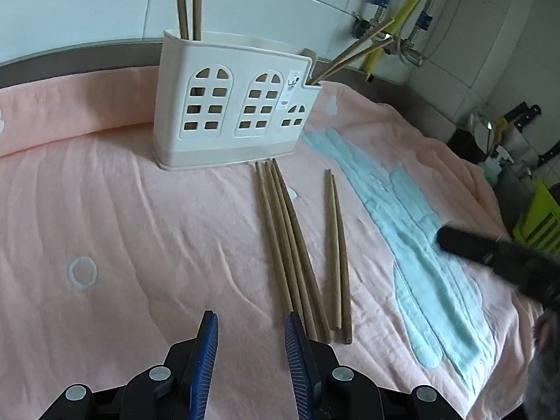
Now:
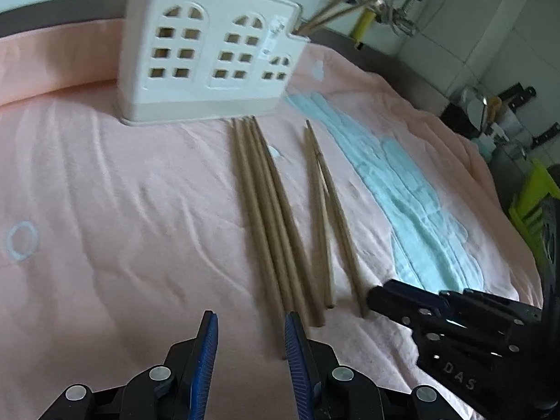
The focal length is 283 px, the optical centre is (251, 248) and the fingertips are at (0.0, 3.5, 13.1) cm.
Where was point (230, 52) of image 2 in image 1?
[253, 106]
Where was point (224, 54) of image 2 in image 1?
[247, 108]
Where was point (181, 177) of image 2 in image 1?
[214, 220]
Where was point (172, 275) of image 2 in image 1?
[210, 304]
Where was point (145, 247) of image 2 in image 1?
[189, 281]
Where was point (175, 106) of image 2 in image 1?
[206, 153]
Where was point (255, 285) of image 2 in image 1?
[275, 312]
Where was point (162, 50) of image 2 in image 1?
[194, 107]
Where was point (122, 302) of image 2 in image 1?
[173, 326]
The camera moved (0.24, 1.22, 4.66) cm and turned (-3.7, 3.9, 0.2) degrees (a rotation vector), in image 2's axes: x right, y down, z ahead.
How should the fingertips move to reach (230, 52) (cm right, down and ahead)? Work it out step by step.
In image 1: (253, 106)
Lens distortion: too large to triangulate
Depth ≈ 21.3 cm
Right of the camera ≈ -1.9 cm
Down from the camera ≈ -17.9 cm
From the fingertips = (right, down, depth) - fingertips = (-1.9, -17.9, 21.3) - (0.0, 3.5, 13.1) = (-1.9, -21.4, 8.2) cm
Between the fingers? no
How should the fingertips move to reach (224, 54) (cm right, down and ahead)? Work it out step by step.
In image 1: (247, 108)
Lens distortion: too large to triangulate
Depth ≈ 21.1 cm
Right of the camera ≈ -2.5 cm
Down from the camera ≈ -17.6 cm
From the fingertips = (right, down, depth) - fingertips = (-2.5, -17.6, 21.1) - (0.0, 3.5, 13.1) = (-2.5, -21.1, 8.0) cm
Between the fingers? no
